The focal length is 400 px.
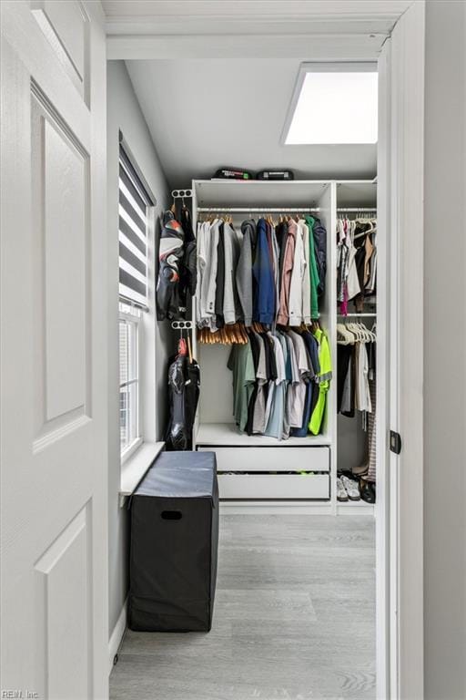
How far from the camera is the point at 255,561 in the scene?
2.29 metres

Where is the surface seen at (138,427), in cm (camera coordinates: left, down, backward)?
(57, 47, -245)

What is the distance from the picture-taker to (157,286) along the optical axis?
252 cm

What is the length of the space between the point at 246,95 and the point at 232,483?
2.42 meters

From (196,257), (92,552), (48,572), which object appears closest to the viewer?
(48,572)

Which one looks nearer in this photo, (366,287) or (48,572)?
(48,572)

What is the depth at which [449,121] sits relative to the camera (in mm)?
1011

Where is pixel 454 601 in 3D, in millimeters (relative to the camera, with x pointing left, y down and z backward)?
(-550, 623, -1002)

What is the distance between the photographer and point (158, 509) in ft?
5.73

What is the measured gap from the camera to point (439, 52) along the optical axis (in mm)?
1011

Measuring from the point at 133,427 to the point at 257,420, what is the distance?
1.01 metres

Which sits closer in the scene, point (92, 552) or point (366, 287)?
point (92, 552)

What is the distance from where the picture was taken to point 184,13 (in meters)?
0.97

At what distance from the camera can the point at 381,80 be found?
1063 millimetres

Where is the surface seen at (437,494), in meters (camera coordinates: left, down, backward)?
(-0.51, 0.36, -1.01)

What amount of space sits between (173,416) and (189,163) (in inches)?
69.4

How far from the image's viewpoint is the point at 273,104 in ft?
6.96

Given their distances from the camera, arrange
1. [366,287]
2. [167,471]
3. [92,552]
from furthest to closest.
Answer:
[366,287] > [167,471] > [92,552]

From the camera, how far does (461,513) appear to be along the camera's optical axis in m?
1.01

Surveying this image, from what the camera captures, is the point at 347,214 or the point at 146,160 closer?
the point at 146,160

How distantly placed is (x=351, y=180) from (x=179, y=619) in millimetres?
3041

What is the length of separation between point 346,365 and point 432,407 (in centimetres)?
211

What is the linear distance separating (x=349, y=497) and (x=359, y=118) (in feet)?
8.06
